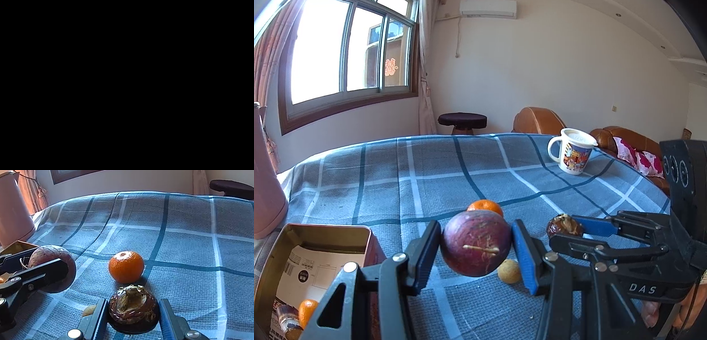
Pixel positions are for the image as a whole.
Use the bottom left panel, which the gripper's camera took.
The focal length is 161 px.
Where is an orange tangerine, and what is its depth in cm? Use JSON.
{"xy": [126, 267], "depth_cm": 20.1}
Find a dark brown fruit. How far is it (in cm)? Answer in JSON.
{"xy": [133, 307], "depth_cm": 10.6}
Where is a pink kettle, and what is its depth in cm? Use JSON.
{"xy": [4, 207], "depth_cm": 34.5}
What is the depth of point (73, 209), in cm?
42.5
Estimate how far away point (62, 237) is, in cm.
36.8
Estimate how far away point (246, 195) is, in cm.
137.0
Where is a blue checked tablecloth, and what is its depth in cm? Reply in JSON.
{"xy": [208, 285], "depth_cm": 19.1}
